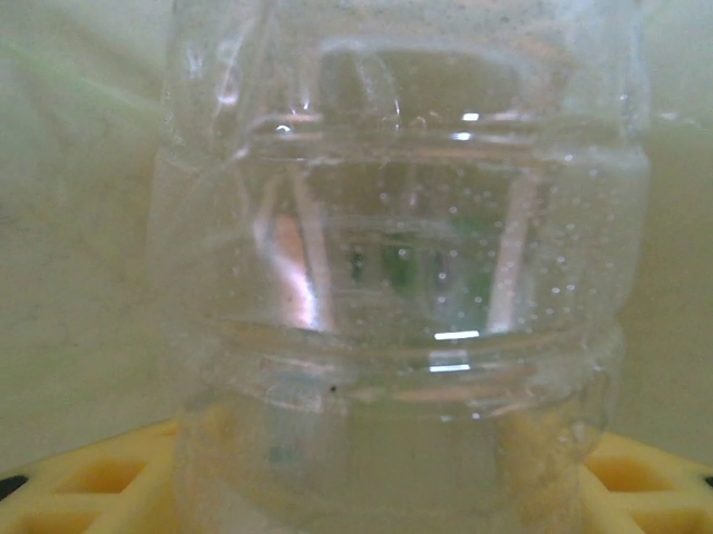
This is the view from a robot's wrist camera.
depth of the spot at pixel 103,454
Give it in cm. Digits only.
7.1
Depth to the spot at pixel 105,445, please. Give it in cm. Digits only.
7.3
I need to know if the spot at pixel 640,486 is closer than 10 centimetres to the camera. Return a boolean.
True
How far does the spot at pixel 98,472 lie from the point of view of this shot? Give it in cm. Digits only.
7.1
